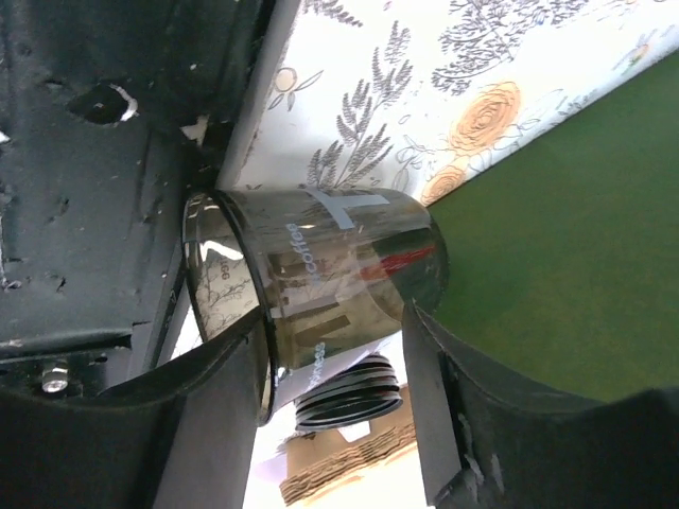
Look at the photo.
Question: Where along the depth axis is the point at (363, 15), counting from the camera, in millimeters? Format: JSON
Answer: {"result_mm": 133}

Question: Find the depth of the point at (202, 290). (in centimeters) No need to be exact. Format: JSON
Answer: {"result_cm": 19}

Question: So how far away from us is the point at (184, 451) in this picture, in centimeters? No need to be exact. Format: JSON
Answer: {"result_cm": 6}

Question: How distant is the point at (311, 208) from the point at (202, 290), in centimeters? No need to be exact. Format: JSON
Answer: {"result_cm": 8}

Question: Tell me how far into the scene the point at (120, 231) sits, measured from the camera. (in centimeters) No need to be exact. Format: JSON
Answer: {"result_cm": 16}

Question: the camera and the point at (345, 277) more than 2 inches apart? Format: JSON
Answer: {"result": true}

